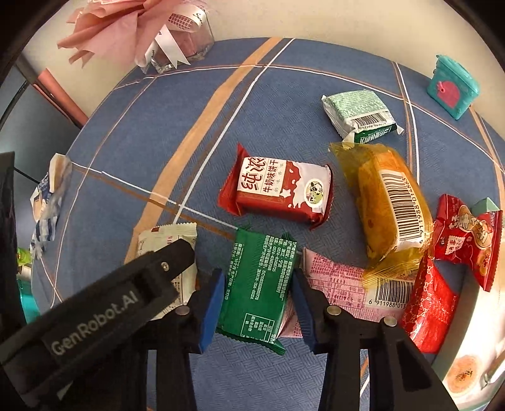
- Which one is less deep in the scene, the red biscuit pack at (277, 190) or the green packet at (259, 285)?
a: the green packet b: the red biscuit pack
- a
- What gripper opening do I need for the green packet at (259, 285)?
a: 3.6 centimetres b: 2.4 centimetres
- a
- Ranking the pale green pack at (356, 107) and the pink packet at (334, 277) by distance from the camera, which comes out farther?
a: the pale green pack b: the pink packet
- a
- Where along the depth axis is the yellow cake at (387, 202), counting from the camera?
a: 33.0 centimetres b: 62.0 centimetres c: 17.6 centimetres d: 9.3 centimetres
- d
